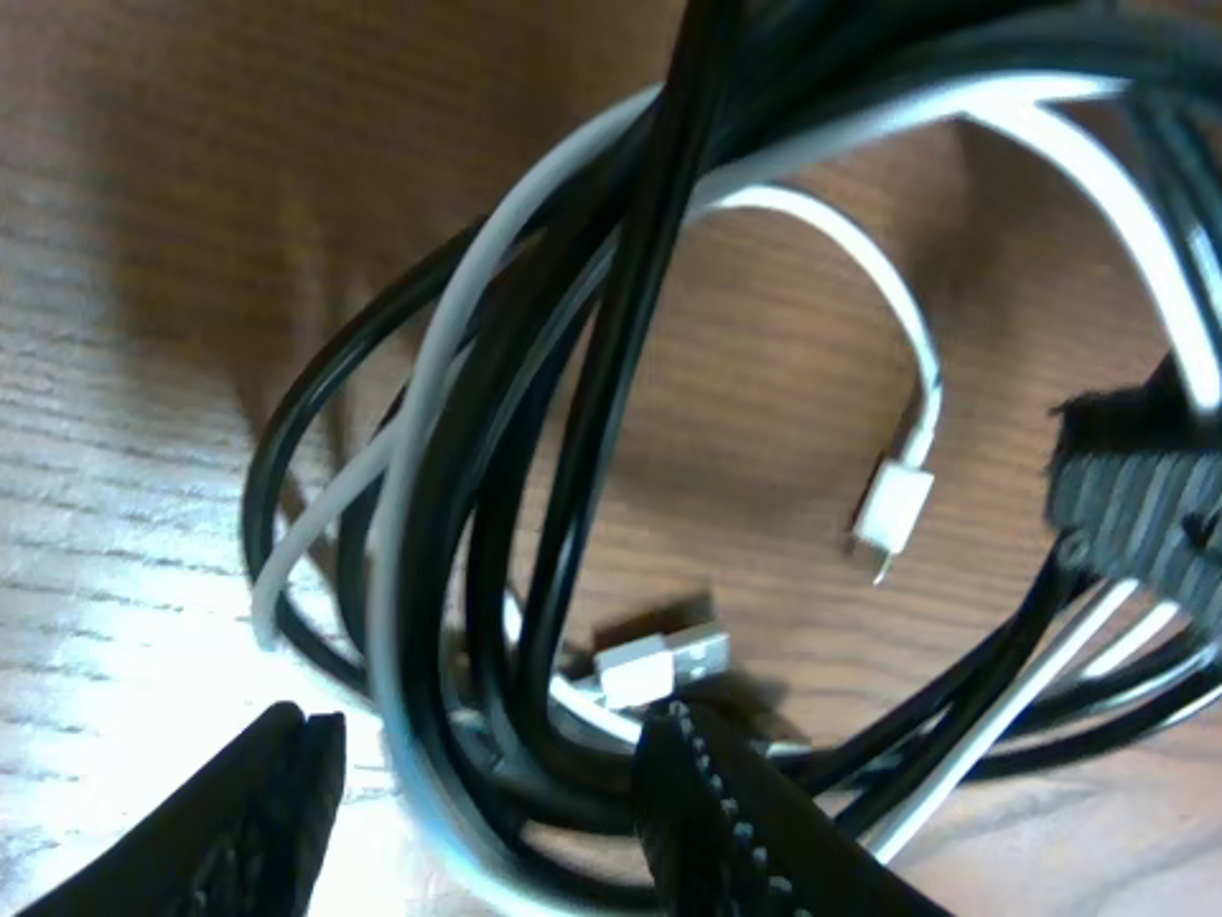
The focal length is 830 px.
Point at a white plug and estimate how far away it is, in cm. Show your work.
Position in the image: (894, 510)
Edge pixels: (871, 554), (909, 465)
Size in the image = √((909 - 871)² + (554 - 465)²) = 97 px
Actual size ≈ 2.1 cm
Distance from the camera = focal length × actual size / size in the image = 830 × 2.1 / 97 = 18.0 cm
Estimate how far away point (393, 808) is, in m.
0.162
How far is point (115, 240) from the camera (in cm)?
11.9
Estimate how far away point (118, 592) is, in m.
0.134
